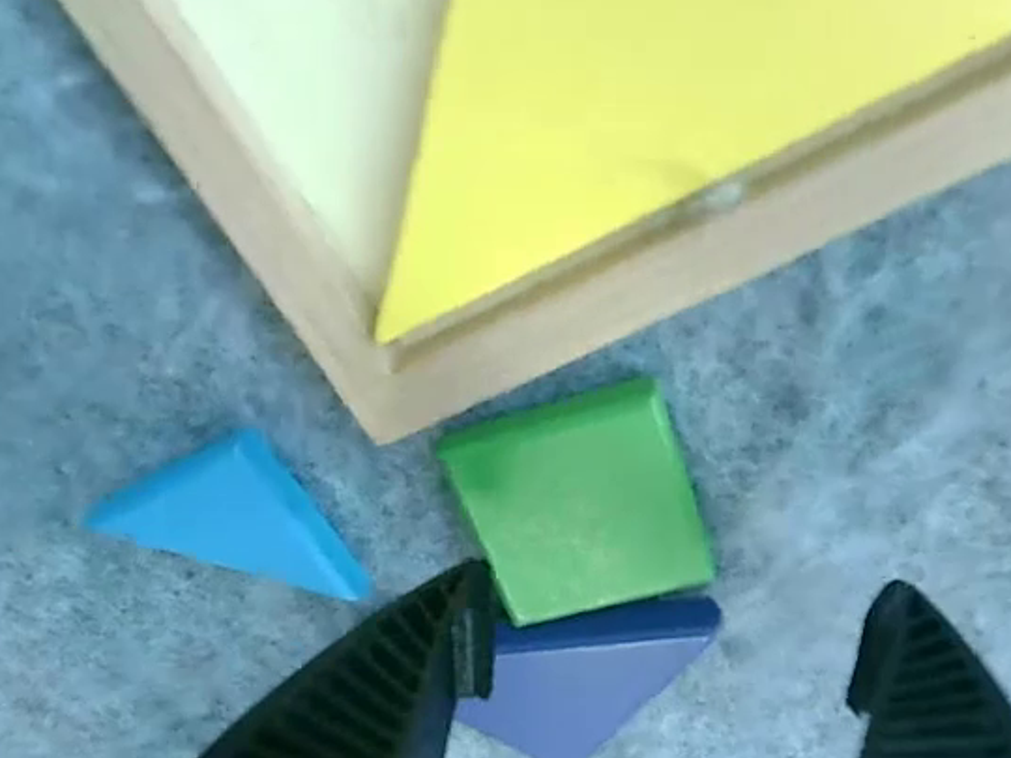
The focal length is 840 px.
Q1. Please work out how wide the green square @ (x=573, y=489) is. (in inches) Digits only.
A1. 1.4

